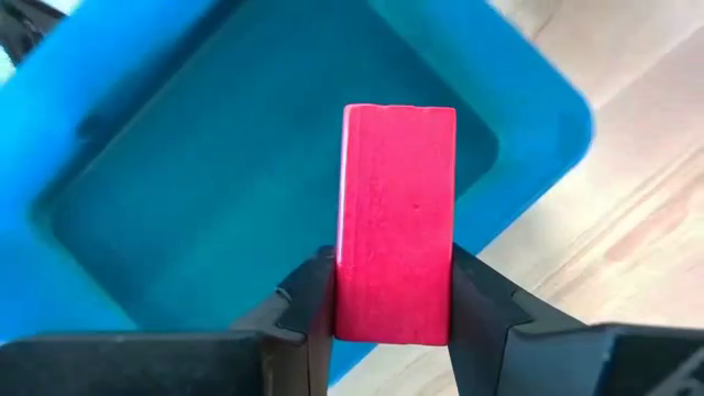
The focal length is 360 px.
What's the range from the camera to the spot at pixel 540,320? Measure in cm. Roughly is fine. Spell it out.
six centimetres

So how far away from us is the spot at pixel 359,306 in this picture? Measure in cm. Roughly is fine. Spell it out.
nine centimetres

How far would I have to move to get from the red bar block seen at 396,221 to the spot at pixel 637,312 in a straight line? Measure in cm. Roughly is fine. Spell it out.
nineteen centimetres

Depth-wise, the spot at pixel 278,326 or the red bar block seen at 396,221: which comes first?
the spot at pixel 278,326

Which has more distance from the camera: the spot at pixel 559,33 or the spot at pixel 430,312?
the spot at pixel 559,33

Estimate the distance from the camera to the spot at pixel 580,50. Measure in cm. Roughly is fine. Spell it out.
nineteen centimetres

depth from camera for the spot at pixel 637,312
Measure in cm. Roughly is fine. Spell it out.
twenty centimetres

